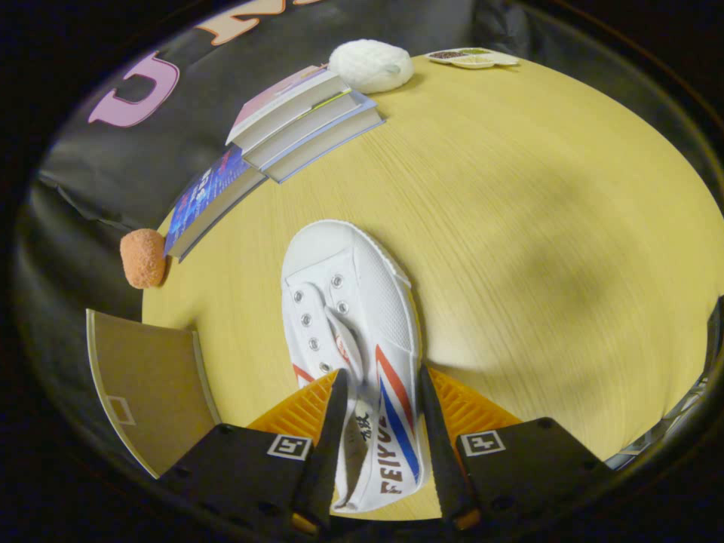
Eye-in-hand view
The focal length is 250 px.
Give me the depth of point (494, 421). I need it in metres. 0.070 metres or so.
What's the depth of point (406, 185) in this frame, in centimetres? It's about 20.7 centimetres away.
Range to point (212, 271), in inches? Estimated at 12.0 inches.
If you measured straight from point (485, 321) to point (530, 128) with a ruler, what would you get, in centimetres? My estimate is 23.8 centimetres.
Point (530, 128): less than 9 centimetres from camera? no
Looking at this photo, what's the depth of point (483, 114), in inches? 8.1 inches.
